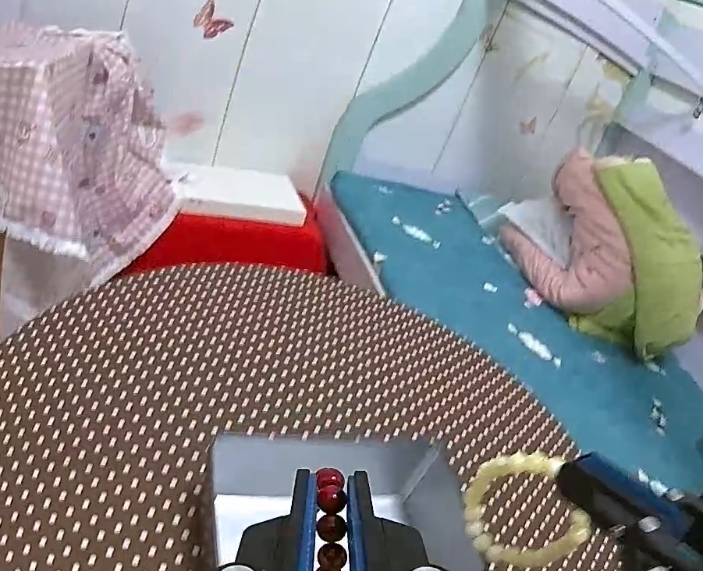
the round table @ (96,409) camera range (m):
0.297
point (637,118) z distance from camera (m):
1.728
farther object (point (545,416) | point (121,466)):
point (545,416)
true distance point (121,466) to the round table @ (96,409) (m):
0.052
